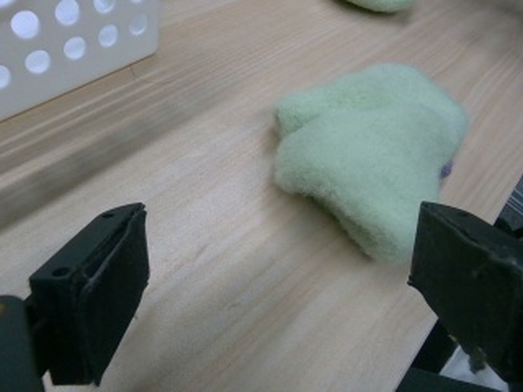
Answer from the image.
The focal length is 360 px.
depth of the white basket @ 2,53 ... 115 millimetres
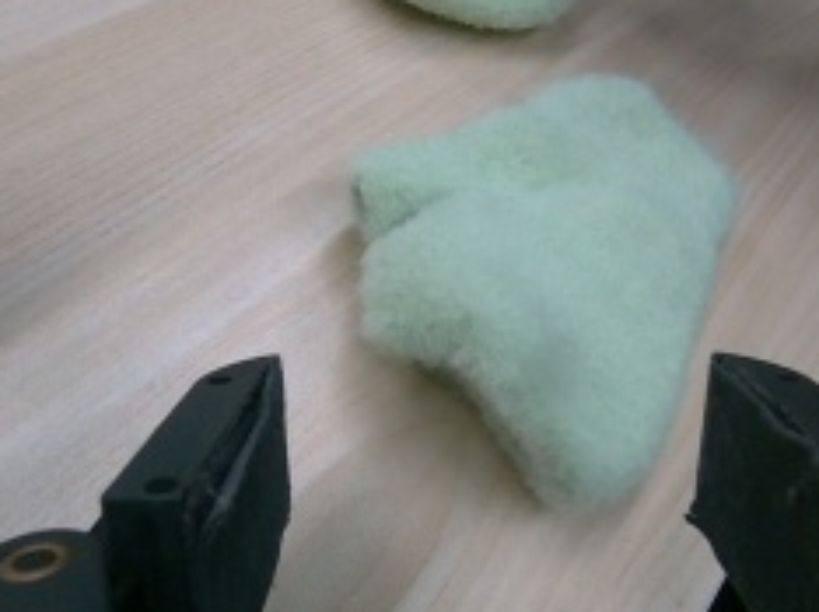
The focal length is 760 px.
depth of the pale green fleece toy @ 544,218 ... 162 millimetres
